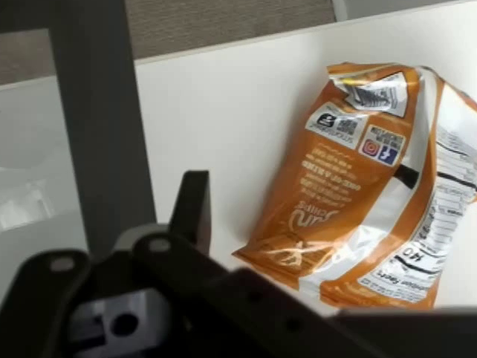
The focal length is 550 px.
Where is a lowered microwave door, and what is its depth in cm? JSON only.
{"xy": [99, 96], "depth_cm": 19.2}
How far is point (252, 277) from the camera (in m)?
0.096
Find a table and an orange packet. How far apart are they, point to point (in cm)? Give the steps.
Table: at (195, 111), depth ~ 27.0 cm
Orange packet: at (351, 186), depth ~ 28.2 cm
Offset across the image ~ 8.8 cm
Depth offset = 28.2 - 27.0 = 1.2 cm
Straight-line distance = sqrt(offset across the image**2 + depth offset**2) = sqrt(8.8**2 + 1.2**2) = 8.9 cm
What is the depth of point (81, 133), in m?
0.192
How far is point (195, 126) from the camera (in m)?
0.270
